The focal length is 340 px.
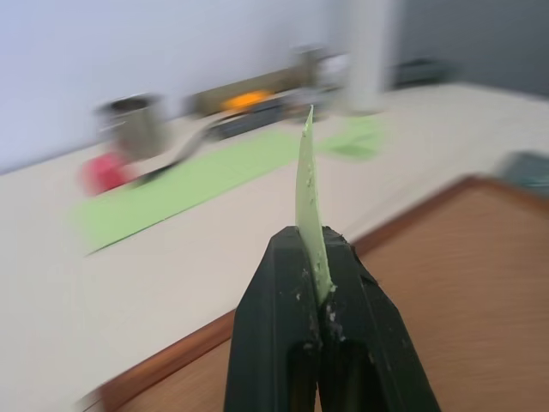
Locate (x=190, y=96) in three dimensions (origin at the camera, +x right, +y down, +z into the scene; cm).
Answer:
(-15.9, -21.3, 63.9)

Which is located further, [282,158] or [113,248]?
[282,158]

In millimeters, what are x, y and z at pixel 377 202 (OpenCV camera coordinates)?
(109, -7, 357)

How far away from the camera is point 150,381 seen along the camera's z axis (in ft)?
0.67

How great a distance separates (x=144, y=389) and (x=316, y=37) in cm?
78.9

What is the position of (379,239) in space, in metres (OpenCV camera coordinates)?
(0.091, 0.027, 0.294)

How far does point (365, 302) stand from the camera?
63mm

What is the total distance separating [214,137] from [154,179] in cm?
14.0

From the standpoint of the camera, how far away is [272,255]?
0.239ft

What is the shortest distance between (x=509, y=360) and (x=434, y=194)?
17.7 cm

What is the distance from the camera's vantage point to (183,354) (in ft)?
0.72

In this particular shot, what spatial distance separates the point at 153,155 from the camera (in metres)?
0.49

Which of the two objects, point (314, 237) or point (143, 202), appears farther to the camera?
point (143, 202)

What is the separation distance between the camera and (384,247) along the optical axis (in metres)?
0.29

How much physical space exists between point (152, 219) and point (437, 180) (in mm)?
322

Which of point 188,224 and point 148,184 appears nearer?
point 188,224

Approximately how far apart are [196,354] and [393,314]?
187mm

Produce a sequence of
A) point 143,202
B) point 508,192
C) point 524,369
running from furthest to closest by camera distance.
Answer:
point 143,202 > point 508,192 > point 524,369

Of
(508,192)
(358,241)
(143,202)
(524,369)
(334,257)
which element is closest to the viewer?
(334,257)

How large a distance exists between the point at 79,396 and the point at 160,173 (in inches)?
11.37

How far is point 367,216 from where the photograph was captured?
33.6 centimetres

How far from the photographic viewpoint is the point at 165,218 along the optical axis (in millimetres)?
365

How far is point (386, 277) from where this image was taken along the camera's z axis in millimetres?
260
